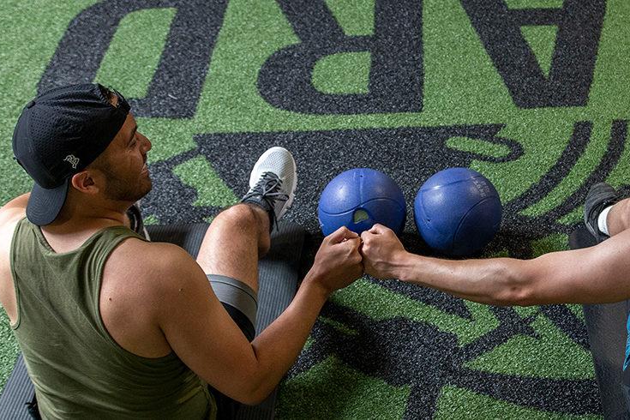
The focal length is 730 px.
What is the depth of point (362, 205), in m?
2.473
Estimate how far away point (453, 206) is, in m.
2.492
